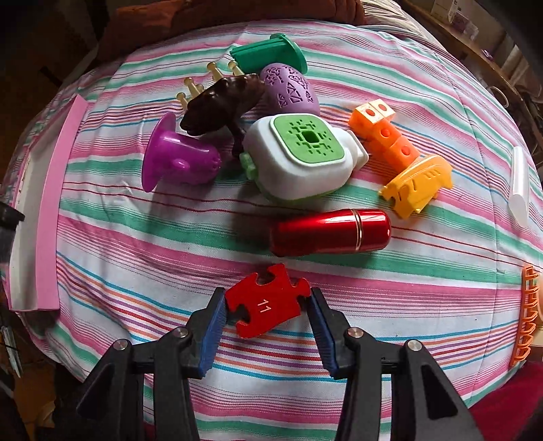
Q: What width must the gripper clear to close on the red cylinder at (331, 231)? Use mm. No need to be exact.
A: Approx. 24 mm.
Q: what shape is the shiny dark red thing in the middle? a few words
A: a smooth cylinder
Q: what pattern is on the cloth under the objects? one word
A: striped
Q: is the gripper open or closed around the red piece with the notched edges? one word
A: closed
